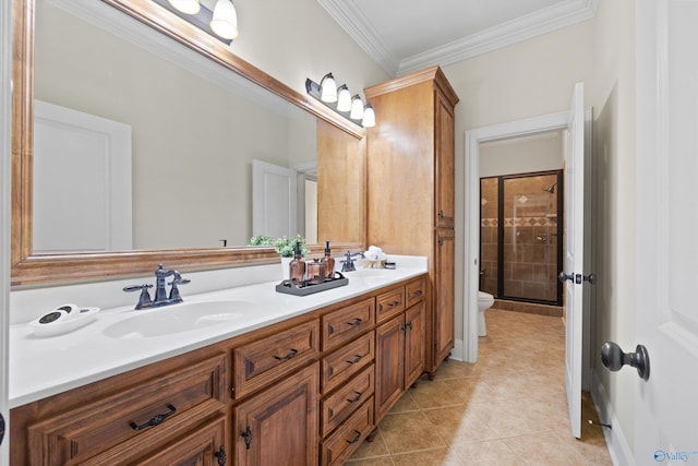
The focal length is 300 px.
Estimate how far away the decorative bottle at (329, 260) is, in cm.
161.4
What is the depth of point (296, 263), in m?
1.426
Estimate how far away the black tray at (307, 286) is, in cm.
139.0
